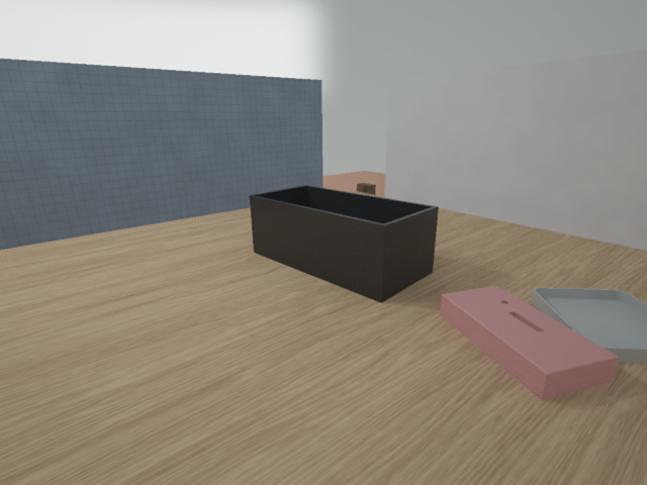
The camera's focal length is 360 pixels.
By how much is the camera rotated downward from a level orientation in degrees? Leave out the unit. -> 19
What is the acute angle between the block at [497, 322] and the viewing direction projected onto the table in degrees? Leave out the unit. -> 16
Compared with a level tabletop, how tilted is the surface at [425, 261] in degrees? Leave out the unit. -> 90
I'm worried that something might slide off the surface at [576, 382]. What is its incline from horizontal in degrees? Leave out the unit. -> 90
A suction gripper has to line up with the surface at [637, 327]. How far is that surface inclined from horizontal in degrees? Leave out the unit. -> 0
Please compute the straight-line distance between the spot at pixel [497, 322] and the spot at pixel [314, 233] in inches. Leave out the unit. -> 8.4
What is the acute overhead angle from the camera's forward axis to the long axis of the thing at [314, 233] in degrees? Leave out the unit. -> 46
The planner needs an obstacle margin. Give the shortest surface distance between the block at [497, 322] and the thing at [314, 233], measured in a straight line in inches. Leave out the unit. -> 2.2
